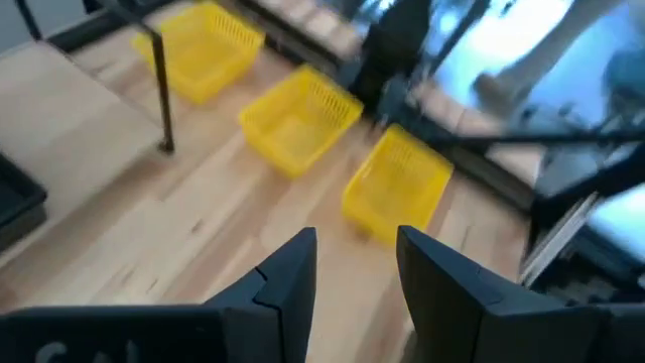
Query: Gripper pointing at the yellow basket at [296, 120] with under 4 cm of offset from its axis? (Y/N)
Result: N.
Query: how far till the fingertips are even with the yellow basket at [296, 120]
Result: 42.1 cm.
